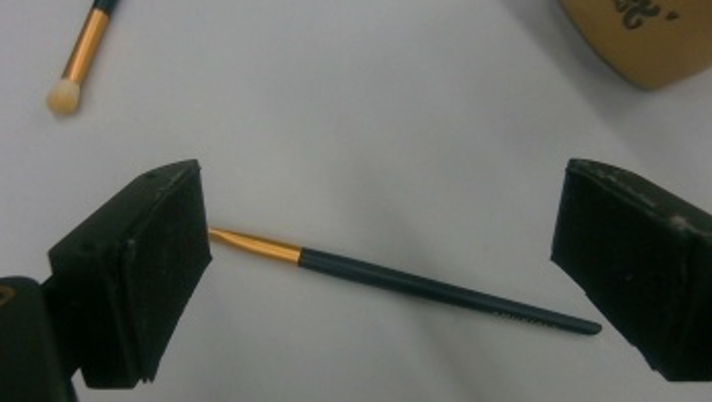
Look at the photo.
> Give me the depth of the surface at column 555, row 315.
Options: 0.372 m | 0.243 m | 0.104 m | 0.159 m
0.159 m
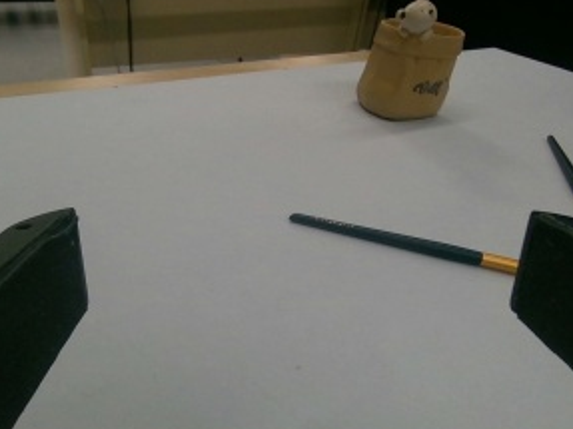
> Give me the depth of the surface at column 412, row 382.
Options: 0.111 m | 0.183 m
0.183 m
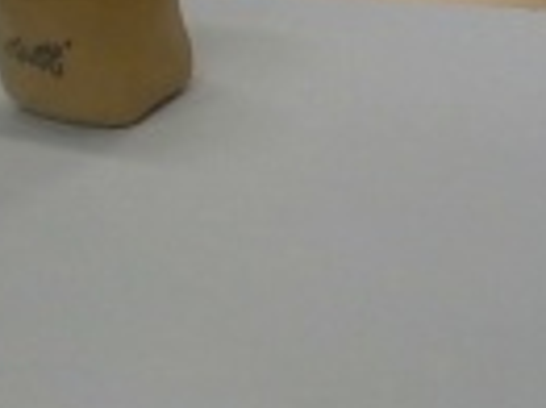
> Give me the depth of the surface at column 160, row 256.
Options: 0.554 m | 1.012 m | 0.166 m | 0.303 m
0.303 m
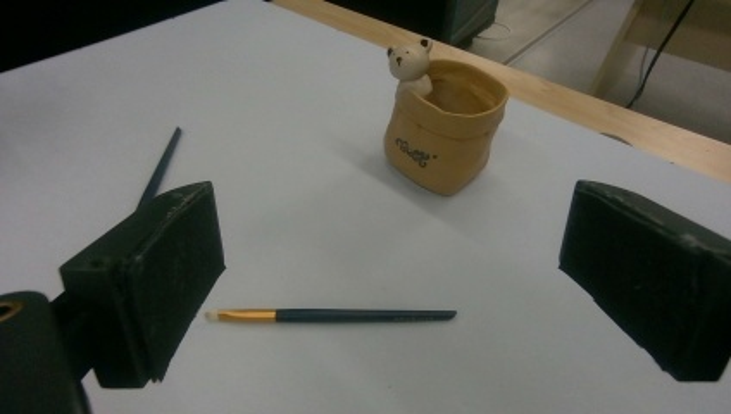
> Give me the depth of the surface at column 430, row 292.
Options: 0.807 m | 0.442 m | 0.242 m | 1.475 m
0.242 m
